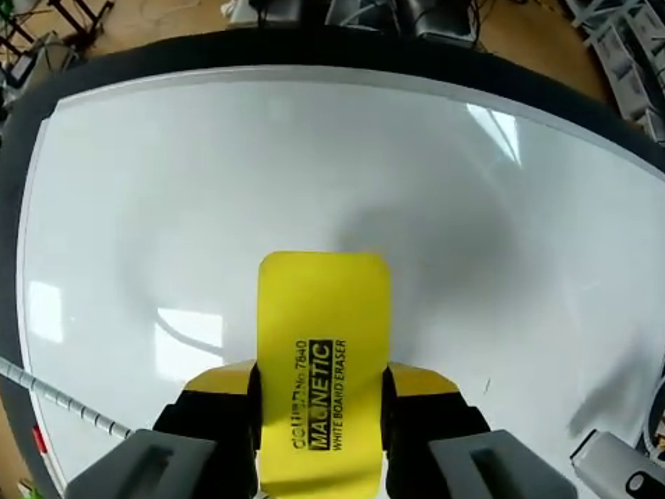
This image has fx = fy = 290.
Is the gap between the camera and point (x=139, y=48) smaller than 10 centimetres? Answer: Nope.
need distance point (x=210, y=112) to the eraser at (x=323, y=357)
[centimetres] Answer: 19.1 centimetres.
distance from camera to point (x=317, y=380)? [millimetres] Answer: 90 millimetres.
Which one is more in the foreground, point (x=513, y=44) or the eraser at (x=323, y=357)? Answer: The eraser at (x=323, y=357).
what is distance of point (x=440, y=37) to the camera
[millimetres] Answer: 688 millimetres.
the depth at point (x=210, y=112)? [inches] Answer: 7.5 inches.
